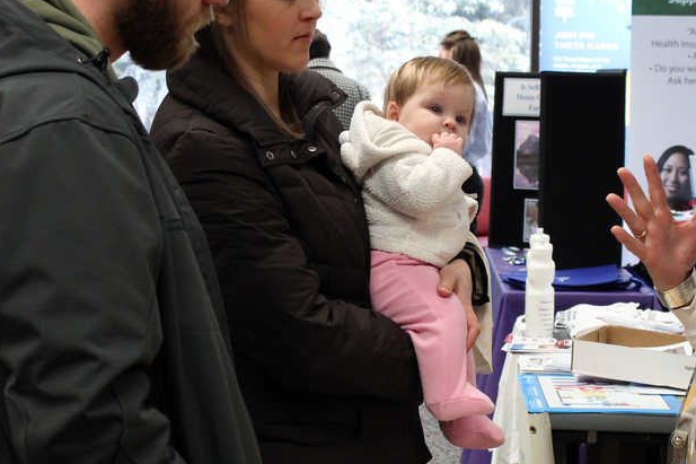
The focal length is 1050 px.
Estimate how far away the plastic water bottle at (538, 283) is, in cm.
286.9
